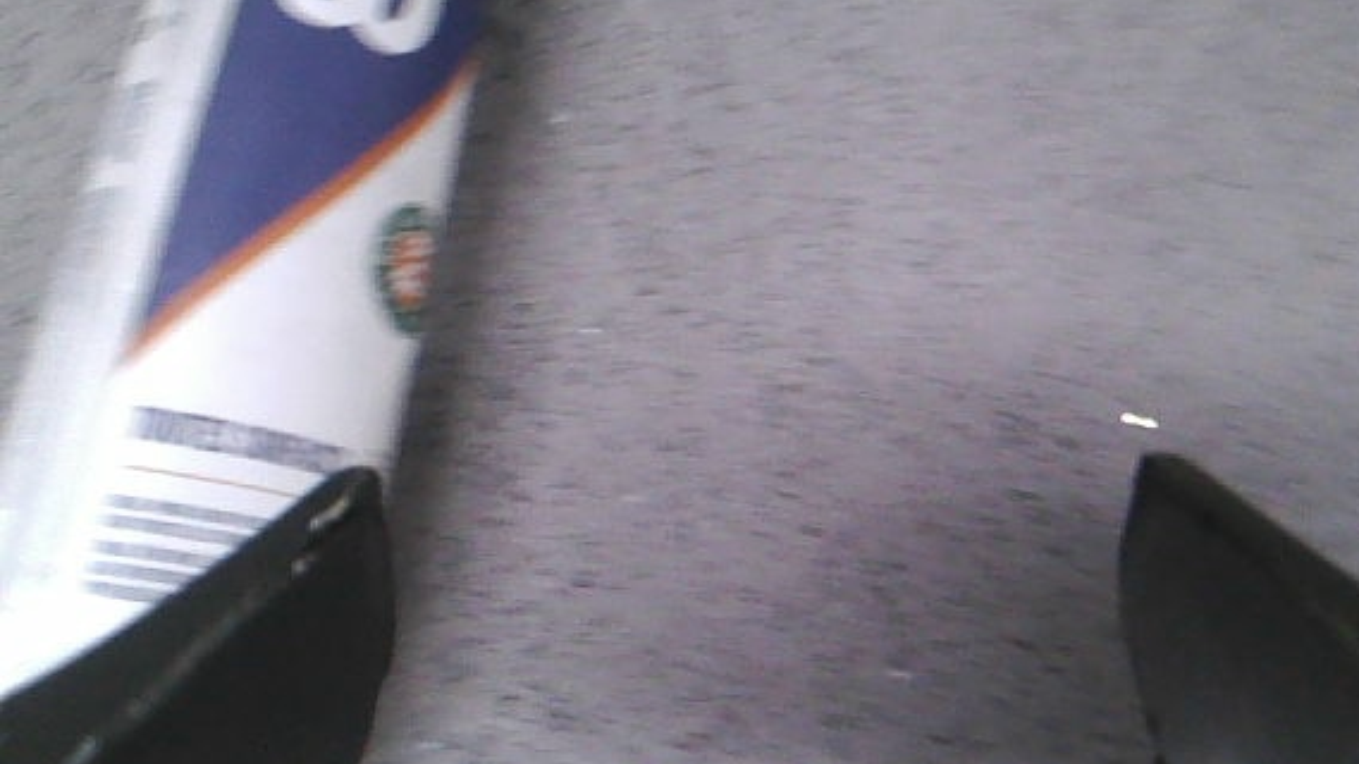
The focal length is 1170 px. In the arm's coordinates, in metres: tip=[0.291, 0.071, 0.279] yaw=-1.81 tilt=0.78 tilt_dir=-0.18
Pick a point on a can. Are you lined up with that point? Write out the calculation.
Can: at (225, 352)
Spot straight below the gripper: (831, 669)
Gap right in the image ≈ -0.115 m
Gap up in the image ≈ 0.056 m
Image right, in the arm's axes = (cos(yaw), sin(yaw)) = (cos(-1.81), sin(-1.81)) = (-0.237, -0.972)
Image up, in the arm's axes = (-sin(yaw), cos(yaw)) = (0.972, -0.237)
Move = gap right × image right + gap up × image up = -0.115 × (-0.237, -0.972) + 0.056 × (0.972, -0.237) = (0.082, 0.099) m
Target = tip + move = (0.291, 0.071) + (0.082, 0.099) = (0.373, 0.170) m
Distance to move = √(0.082² + 0.099²) = 0.129 m
Lined up (within 0.02 m)? 0.129 ≥ 0.02, so no
